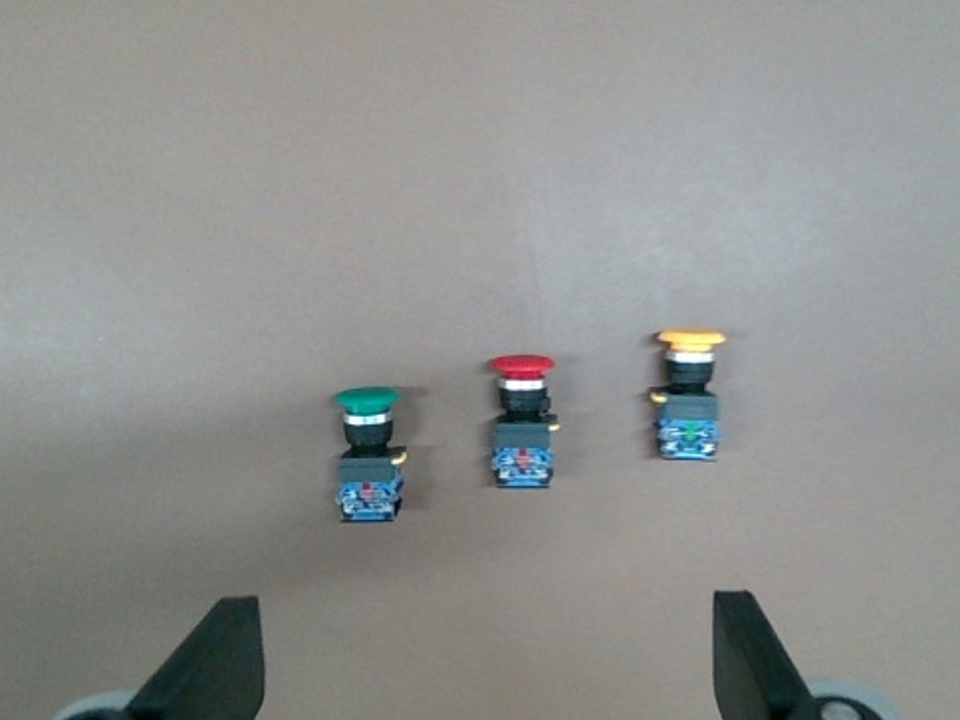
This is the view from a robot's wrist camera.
Is the green button near <363, 403> left or right of the robot hand?
Answer: Left.
How far past the fingertips, in the pointing direction, is the red-capped button near <514, 365>? Give it in inches. No need to be exact.
Answer: Approximately 11 in.
